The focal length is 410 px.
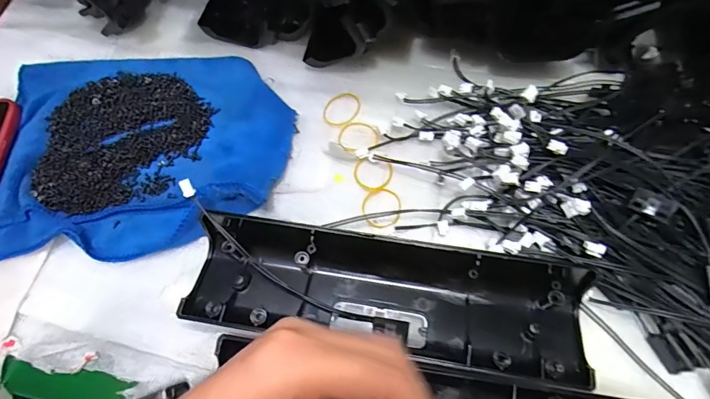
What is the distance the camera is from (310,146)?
322 millimetres

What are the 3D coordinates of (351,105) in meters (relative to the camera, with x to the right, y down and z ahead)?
(-0.003, -0.076, 0.334)

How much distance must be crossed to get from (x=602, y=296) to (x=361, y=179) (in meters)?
0.177

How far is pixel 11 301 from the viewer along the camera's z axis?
287 millimetres

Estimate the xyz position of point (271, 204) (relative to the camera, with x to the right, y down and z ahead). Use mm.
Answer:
(-63, 3, 311)

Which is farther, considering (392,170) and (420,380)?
(392,170)

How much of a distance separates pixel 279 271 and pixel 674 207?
0.249 meters

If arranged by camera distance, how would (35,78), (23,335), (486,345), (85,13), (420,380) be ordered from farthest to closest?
(85,13) > (35,78) > (23,335) > (486,345) > (420,380)

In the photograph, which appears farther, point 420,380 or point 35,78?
point 35,78

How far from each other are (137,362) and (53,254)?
0.343ft

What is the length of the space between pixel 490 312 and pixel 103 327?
0.253 meters

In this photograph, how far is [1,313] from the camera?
285 millimetres

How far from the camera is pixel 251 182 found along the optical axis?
302mm

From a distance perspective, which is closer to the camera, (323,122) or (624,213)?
(624,213)

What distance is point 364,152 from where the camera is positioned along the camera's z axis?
12.29 inches

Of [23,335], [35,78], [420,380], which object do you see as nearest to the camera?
[420,380]

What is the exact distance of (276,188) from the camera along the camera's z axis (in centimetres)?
31.1

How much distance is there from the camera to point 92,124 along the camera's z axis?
1.092ft

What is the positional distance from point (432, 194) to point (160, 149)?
0.212 metres

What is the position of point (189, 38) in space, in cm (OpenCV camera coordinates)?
(-14.8, -14.5, 37.2)

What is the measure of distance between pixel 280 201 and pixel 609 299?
0.231 meters

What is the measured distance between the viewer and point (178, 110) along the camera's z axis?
33.1 centimetres

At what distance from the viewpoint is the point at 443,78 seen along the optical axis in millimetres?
345
